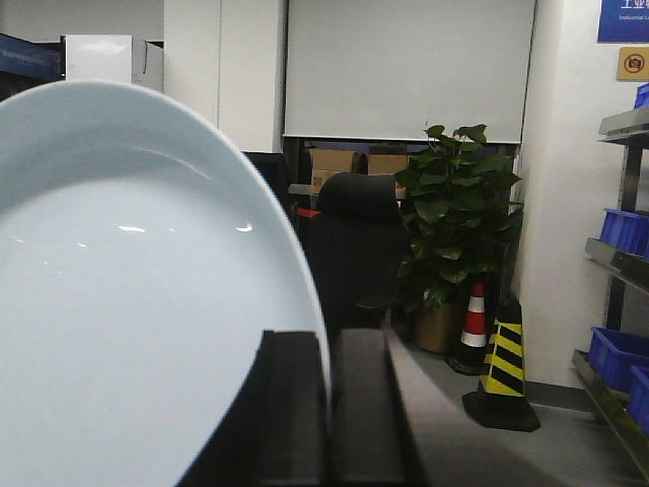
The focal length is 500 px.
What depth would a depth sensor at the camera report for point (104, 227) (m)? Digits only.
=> 0.18
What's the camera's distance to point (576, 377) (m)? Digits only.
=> 2.30
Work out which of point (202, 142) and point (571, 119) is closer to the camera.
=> point (202, 142)
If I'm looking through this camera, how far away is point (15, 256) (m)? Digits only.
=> 0.18
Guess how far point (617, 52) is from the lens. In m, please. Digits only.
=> 2.15
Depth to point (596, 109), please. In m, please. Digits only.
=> 2.19
